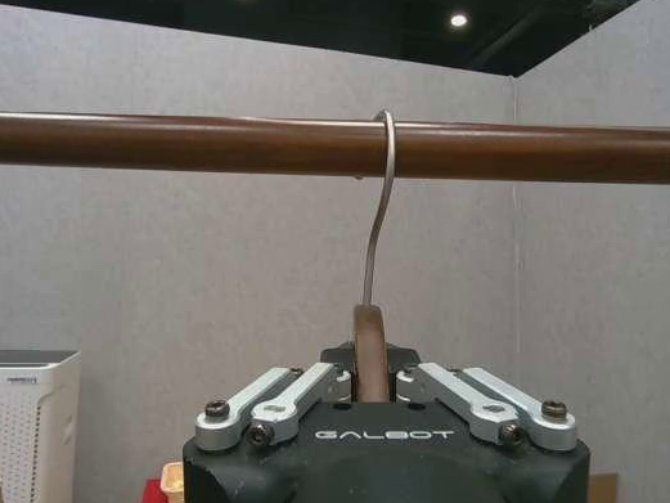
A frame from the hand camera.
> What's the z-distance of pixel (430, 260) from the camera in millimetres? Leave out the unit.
1036
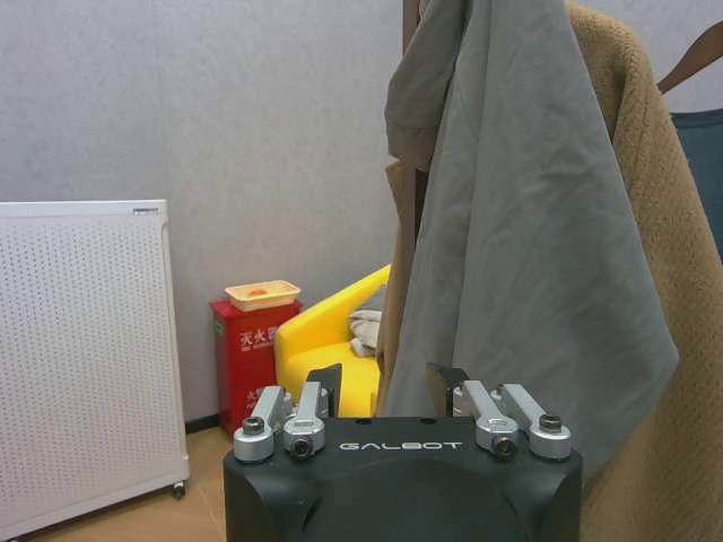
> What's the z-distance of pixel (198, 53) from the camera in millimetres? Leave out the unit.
1398
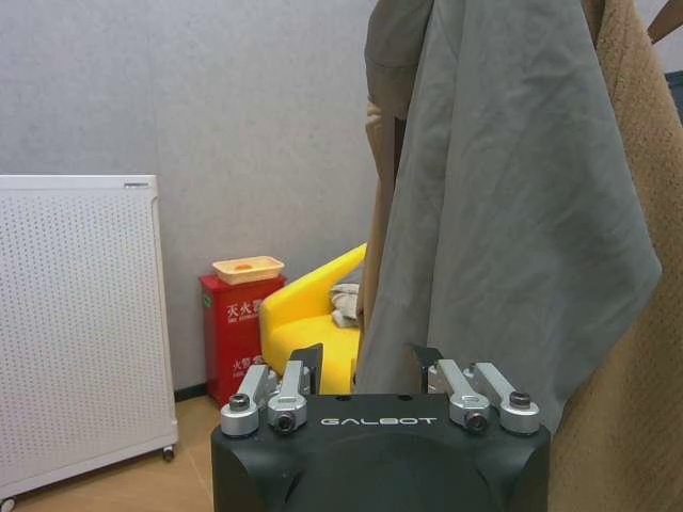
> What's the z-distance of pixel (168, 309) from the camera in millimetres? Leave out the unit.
1524
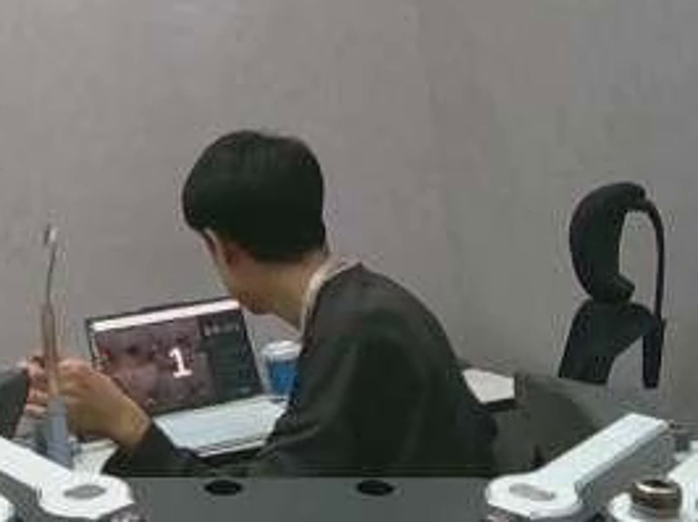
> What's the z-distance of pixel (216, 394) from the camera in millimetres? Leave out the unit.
1789
